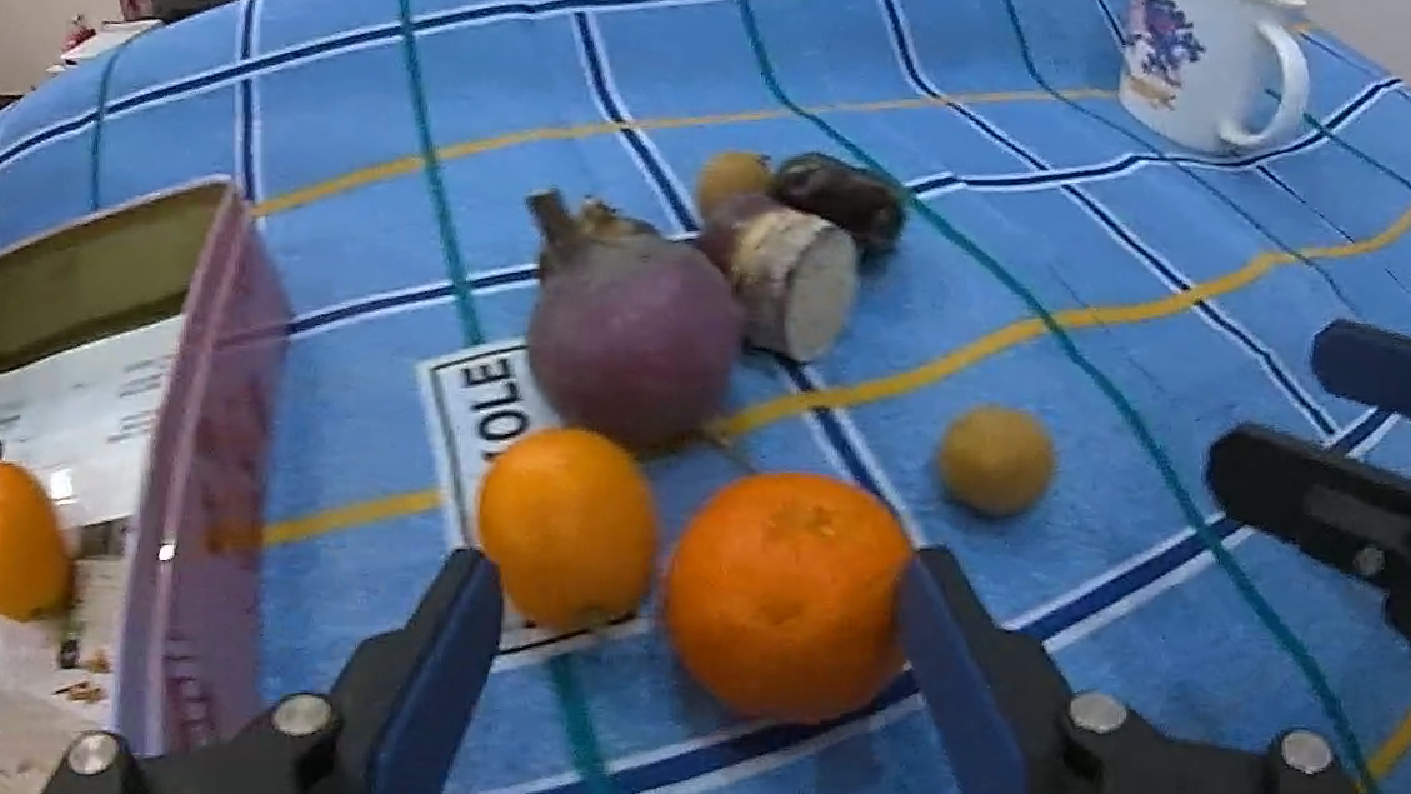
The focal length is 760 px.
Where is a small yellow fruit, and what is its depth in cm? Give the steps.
Pixel: (994, 458)
Endpoints: (972, 508), (1020, 411)
Apparent span = √((1020 - 972)² + (508 - 411)²) = 108 px
Real span ≈ 2.4 cm
Depth = focal length × real span / apparent span = 760 × 2.4 / 108 = 16.9 cm
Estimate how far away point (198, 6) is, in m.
1.51
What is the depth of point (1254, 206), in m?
0.27
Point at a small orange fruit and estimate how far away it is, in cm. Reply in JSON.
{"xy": [785, 570], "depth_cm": 12.0}
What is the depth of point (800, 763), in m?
0.13
